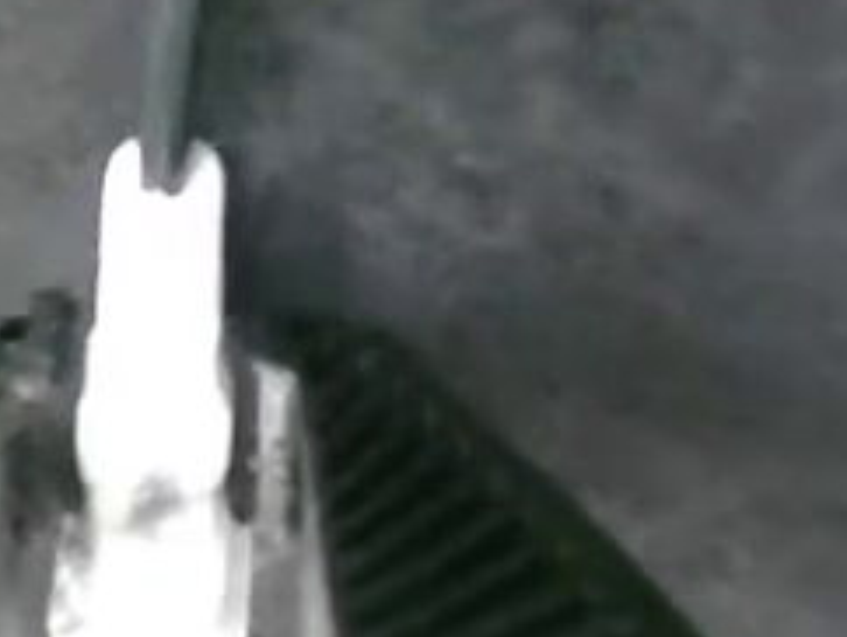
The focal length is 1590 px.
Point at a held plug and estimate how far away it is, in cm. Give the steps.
Location: (145, 586)
Opposite edges: (74, 425), (234, 446)
Apparent size = sqrt((234 - 74)**2 + (446 - 425)**2) = 161 px
Real size ~ 1.2 cm
Depth = focal length * real size / apparent size = 1590 * 1.2 / 161 = 11.9 cm
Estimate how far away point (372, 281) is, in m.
0.112
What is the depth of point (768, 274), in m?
0.101
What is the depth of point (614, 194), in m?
0.100
